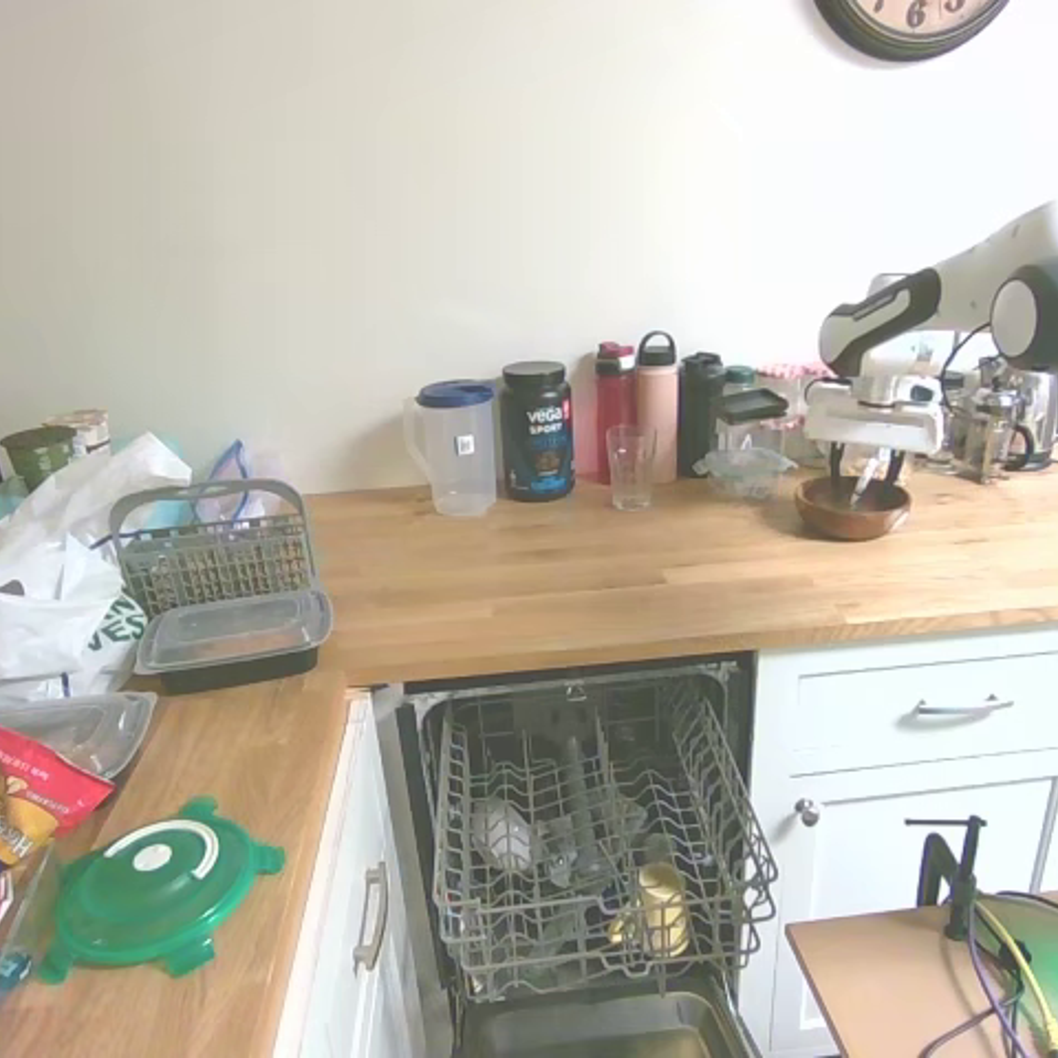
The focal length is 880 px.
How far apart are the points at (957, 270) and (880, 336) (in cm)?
12.4
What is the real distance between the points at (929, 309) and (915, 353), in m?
0.167
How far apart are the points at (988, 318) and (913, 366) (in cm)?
20.6
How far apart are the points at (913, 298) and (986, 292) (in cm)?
8.9
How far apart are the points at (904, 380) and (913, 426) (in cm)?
7.7
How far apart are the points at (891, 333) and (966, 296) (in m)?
0.107
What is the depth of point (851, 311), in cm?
113.2
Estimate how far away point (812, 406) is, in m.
1.336
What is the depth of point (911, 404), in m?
1.274
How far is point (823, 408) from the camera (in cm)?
133.1
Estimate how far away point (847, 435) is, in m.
1.332
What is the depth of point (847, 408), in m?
1.321
